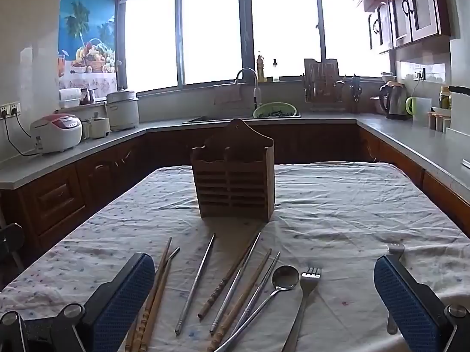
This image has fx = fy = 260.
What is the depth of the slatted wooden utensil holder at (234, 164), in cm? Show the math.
Physical span: about 19.2 cm
Edges: (231, 120), (233, 217)
Span in pixels = sqrt((233 - 231)^2 + (217 - 120)^2) = 97 px
Depth = focal length * physical span / span in pixels = 260 * 19.2 / 97 = 51.5 cm
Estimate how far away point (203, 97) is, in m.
2.185
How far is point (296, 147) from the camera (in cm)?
164.9
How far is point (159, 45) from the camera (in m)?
2.250
